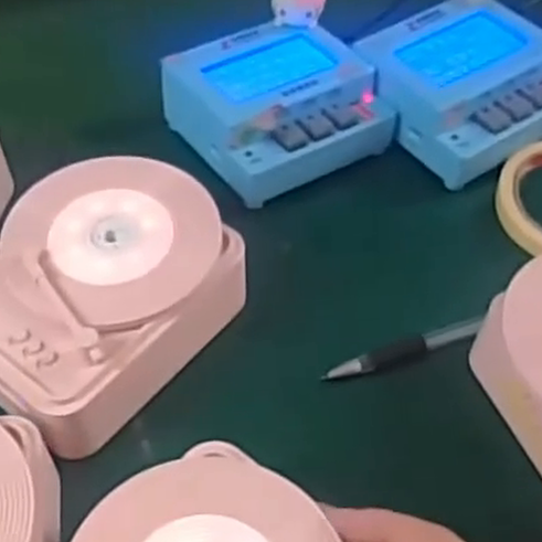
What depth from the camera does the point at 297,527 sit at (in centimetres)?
29.0

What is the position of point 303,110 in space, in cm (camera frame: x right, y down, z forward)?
(1.8, -8.9, 44.7)

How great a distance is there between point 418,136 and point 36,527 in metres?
0.295

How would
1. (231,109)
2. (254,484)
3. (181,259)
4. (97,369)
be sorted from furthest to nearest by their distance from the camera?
(231,109)
(181,259)
(97,369)
(254,484)

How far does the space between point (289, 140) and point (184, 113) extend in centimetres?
6.6

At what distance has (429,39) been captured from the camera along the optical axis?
1.565 feet

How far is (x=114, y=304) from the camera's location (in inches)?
13.79

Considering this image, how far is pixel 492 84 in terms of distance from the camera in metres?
0.456

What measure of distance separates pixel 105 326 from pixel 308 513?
0.385ft

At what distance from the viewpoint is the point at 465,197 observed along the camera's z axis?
464mm

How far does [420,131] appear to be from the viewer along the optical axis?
459mm

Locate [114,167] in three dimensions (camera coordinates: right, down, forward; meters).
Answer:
(-0.077, -0.051, 0.392)

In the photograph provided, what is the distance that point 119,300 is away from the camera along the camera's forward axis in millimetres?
352

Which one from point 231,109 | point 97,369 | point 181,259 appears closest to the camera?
point 97,369

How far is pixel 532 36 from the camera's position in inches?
18.90

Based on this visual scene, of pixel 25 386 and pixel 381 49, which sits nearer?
pixel 25 386

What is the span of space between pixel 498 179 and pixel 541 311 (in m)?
0.130

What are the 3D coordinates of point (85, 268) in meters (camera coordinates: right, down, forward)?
(-0.085, -0.001, 0.361)

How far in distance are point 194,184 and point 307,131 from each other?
0.084 m

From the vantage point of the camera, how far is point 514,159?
1.533 feet

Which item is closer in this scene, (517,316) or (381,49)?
(517,316)

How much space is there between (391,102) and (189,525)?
27.7cm

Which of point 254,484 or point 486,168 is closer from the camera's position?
point 254,484
